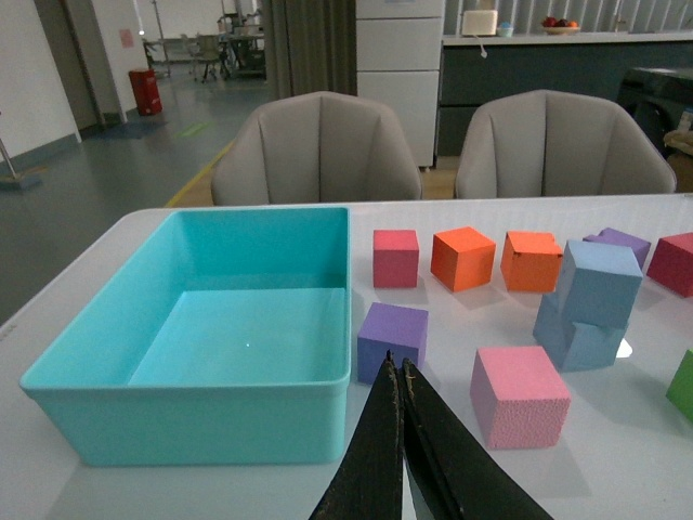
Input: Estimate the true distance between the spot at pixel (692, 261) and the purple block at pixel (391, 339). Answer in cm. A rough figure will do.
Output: approximately 42 cm
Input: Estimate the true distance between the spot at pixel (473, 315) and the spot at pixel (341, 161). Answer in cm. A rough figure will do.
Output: approximately 59 cm
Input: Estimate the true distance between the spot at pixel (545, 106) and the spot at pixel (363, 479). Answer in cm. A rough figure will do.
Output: approximately 112 cm
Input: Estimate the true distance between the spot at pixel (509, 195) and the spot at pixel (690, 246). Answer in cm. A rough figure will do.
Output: approximately 50 cm
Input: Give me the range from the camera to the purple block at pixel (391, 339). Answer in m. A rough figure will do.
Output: approximately 0.40 m
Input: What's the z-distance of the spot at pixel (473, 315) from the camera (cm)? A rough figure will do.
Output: approximately 53 cm
